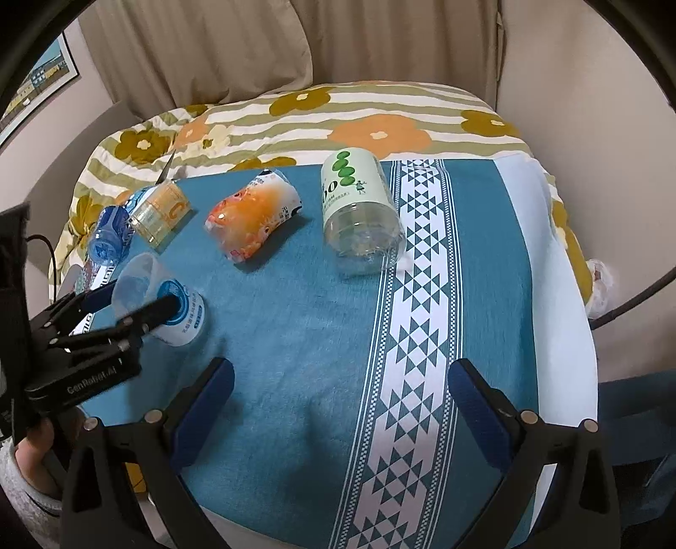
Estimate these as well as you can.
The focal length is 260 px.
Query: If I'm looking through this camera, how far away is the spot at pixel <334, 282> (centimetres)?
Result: About 22.0 cm
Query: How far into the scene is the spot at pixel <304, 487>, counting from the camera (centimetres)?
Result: About 14.2 cm
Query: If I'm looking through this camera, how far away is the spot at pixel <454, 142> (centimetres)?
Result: About 57.9 cm
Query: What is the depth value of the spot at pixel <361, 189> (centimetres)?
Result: About 18.5 cm
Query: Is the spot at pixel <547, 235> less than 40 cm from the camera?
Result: Yep
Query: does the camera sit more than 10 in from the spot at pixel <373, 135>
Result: Yep
